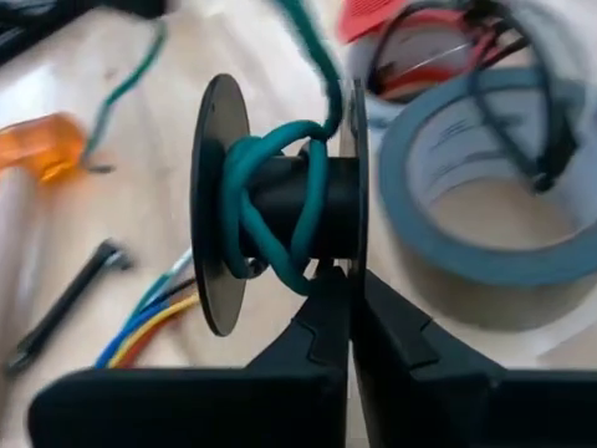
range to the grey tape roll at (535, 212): 21.5cm
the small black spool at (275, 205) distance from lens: 10.9cm
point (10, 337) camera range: 28.5cm
